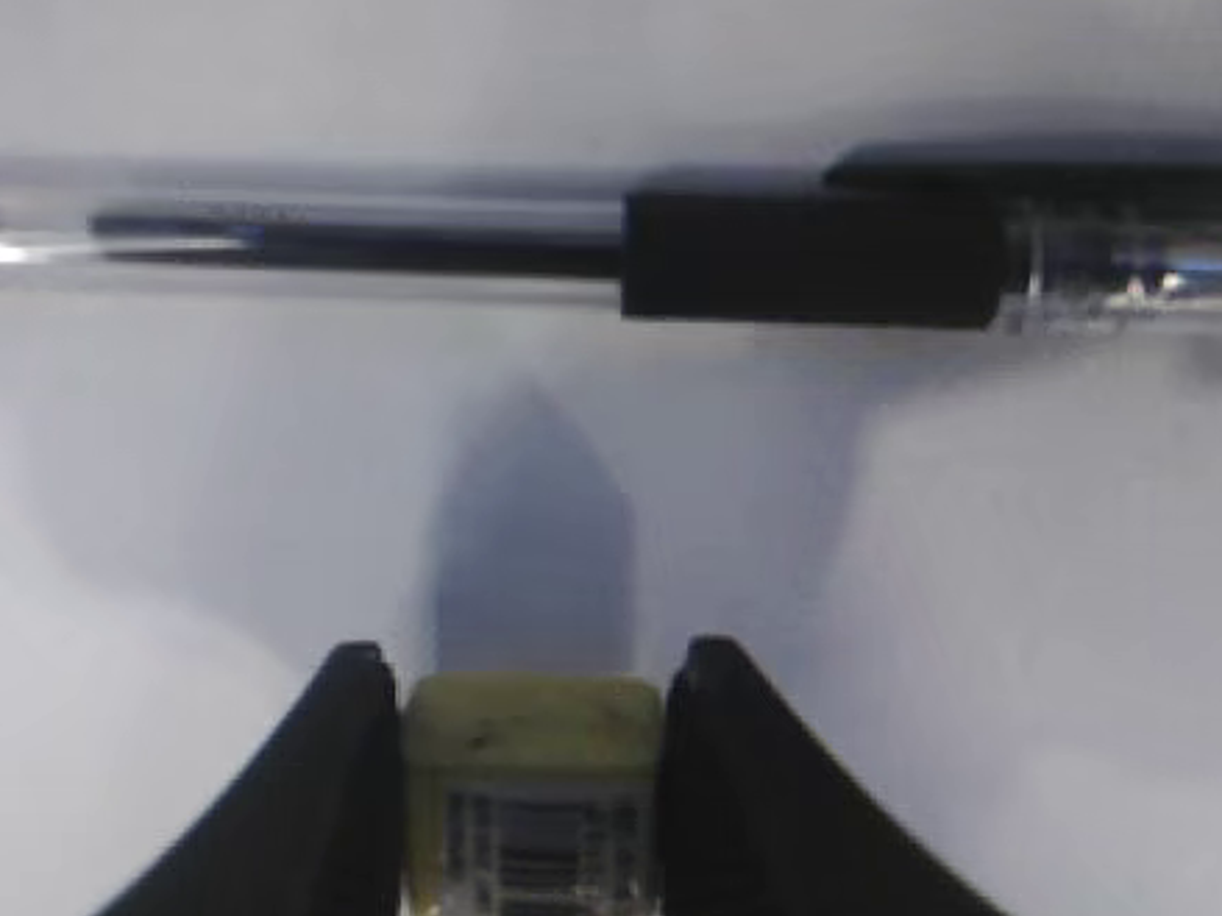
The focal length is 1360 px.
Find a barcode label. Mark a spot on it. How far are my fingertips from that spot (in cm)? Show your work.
Where the fingertips would meet: pixel (524, 680), depth ≈ 12.1 cm
Barcode label: pixel (533, 897), depth ≈ 11.4 cm
Forward = object depth − fingertip depth = 11.4 − 12.1 = -0.7 cm
Right of the fingertips ≈ 0.1 cm
Down from the fingertips ≈ 1.6 cm
Distance = √(forward² + right² + down²) = √((-0.7)² + 0.1² + 1.6²) = 1.7 cm
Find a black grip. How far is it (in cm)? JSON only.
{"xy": [814, 260], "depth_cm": 10.8}
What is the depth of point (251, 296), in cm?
11.9
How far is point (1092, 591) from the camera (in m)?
0.13
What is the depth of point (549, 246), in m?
0.11
